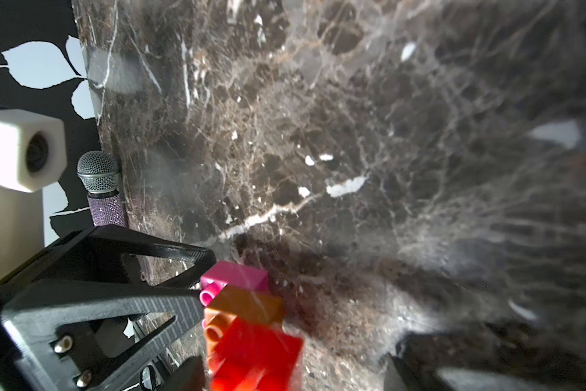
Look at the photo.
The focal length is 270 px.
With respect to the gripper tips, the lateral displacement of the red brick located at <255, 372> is 1.6 cm left.
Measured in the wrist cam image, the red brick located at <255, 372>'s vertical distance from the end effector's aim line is 1.9 cm down.
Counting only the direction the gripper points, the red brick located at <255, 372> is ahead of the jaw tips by 1.1 cm.
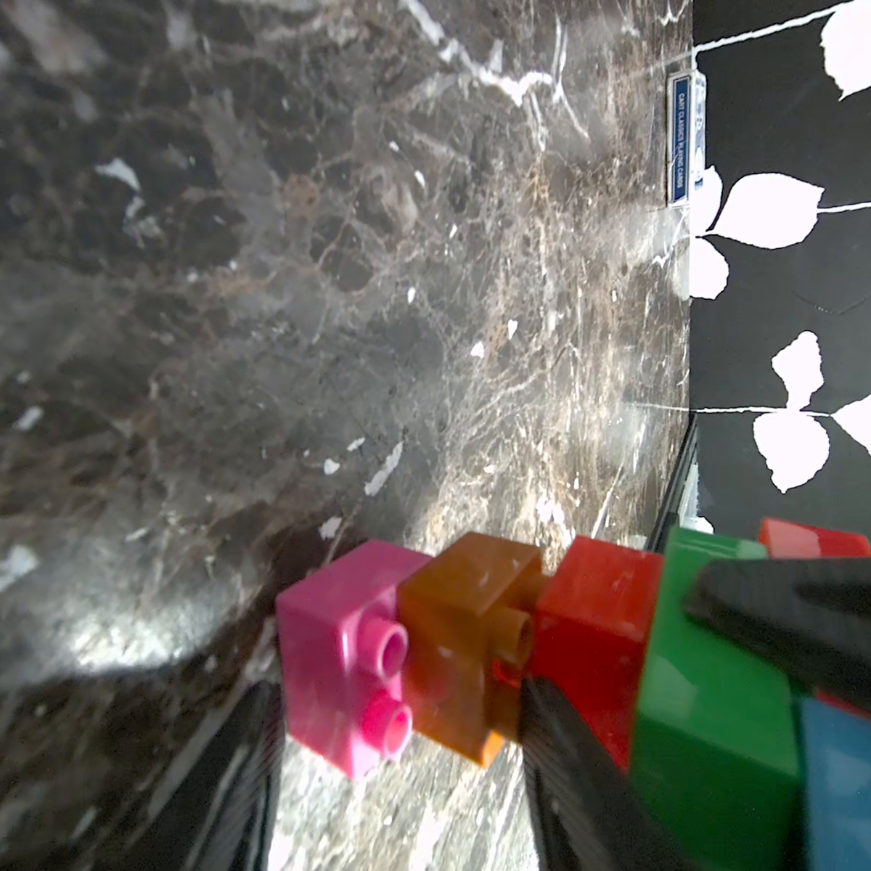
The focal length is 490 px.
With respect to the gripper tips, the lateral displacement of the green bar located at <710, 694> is 4.6 cm right.
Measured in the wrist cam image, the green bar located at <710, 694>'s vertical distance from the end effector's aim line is 2.3 cm up.
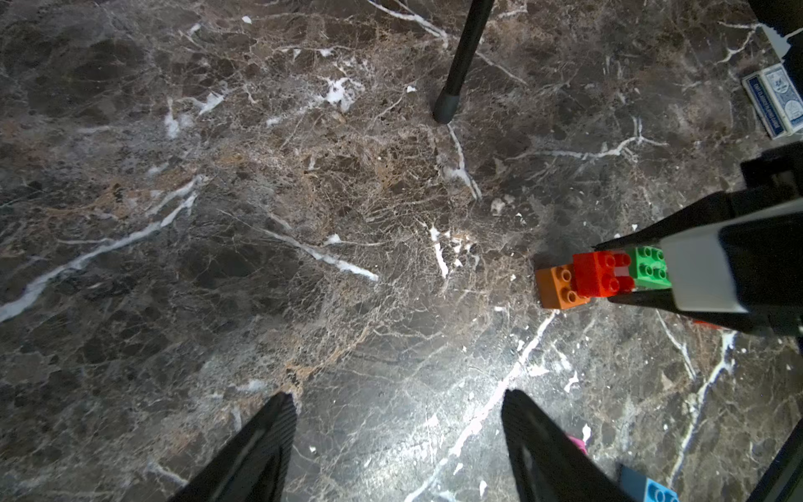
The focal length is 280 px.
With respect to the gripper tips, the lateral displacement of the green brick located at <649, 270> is 23.2 cm right.
